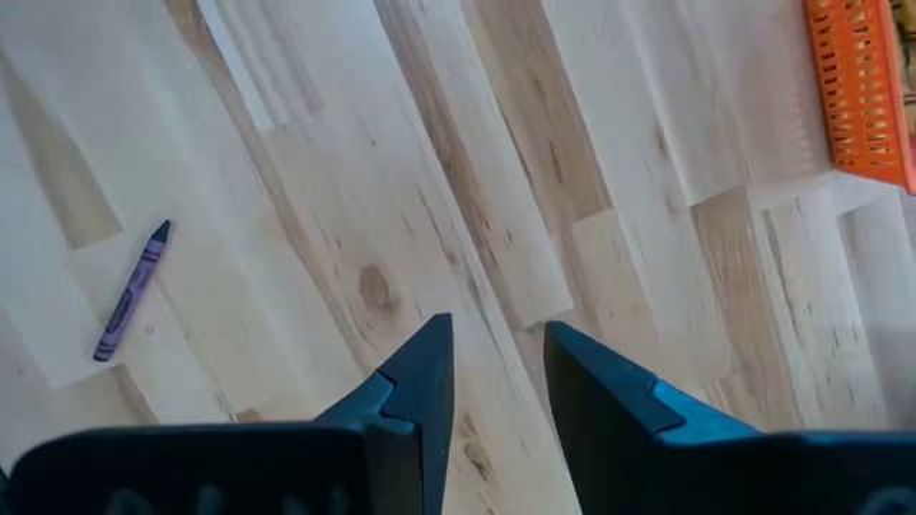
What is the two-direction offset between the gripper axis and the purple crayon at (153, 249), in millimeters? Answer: You'd move 189 millimeters left and 32 millimeters down.
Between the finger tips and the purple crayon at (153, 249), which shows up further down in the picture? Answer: The finger tips are further down in the picture.
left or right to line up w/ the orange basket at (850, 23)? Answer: Right.
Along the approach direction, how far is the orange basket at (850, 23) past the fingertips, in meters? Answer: Roughly 0.177 meters.
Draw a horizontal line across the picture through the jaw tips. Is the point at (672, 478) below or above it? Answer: In the picture, the point at (672, 478) is below the jaw tips.
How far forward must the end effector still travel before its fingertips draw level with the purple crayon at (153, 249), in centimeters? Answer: 15.3 centimeters from the fingertips.
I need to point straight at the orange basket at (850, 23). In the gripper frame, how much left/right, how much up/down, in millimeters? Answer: Go 194 millimeters right and 87 millimeters up.
